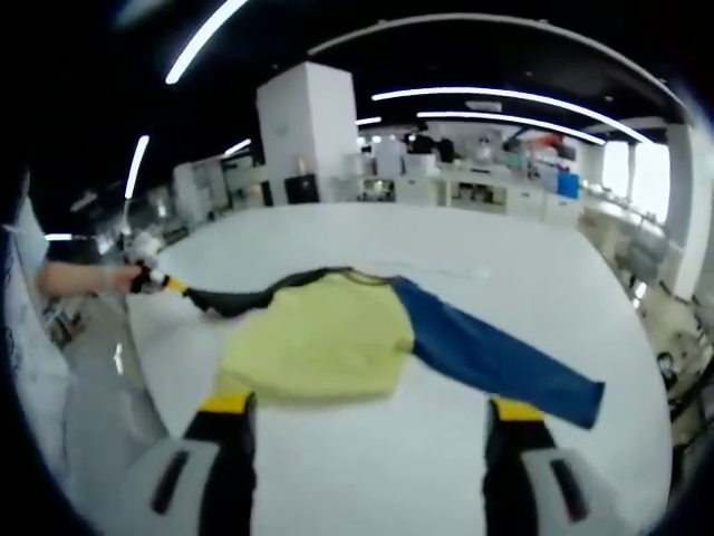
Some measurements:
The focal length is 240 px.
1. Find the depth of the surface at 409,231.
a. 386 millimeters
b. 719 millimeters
b. 719 millimeters
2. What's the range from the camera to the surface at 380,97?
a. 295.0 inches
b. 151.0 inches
b. 151.0 inches
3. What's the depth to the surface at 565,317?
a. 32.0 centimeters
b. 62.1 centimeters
a. 32.0 centimeters
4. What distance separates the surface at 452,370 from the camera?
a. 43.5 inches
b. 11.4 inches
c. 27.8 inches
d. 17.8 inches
b. 11.4 inches
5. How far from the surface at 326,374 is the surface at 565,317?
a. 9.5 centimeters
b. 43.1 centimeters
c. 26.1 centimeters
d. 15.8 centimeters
b. 43.1 centimeters
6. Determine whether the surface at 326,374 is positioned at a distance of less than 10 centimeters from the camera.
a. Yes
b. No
b. No
